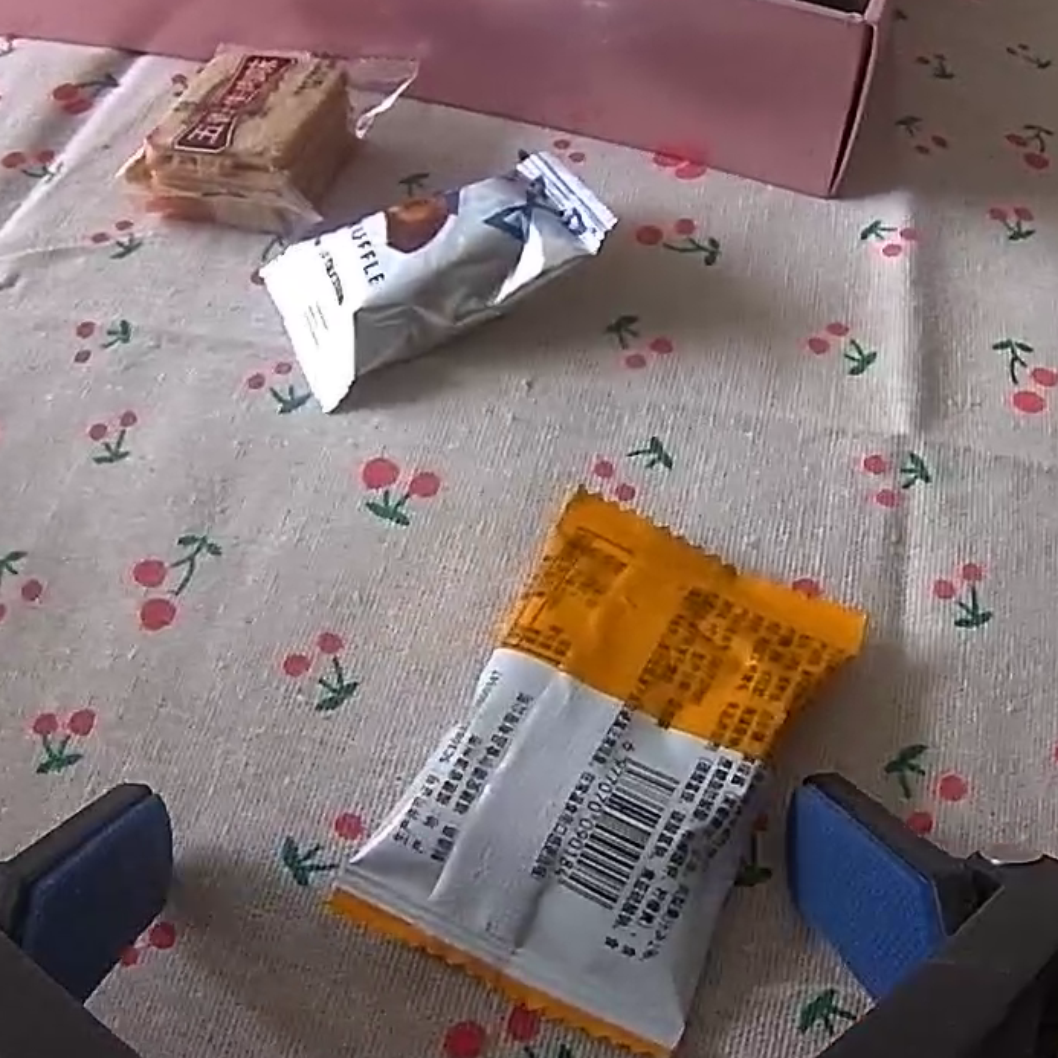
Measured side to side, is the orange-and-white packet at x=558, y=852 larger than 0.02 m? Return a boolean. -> True
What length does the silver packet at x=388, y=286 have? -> About 0.062 m
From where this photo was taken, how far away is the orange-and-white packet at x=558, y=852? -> About 0.146 m
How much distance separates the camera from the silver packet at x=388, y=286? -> About 0.200 m
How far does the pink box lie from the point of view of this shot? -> About 0.215 m
